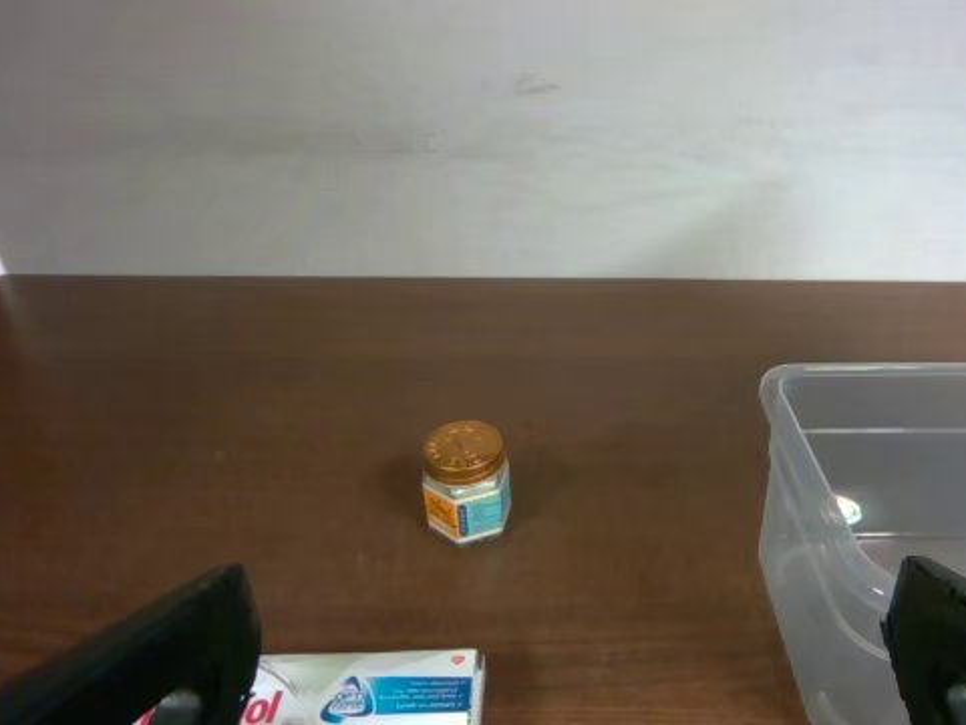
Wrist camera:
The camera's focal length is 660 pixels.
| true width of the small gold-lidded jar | 1.7 inches |
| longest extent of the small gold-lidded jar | 2.4 inches |
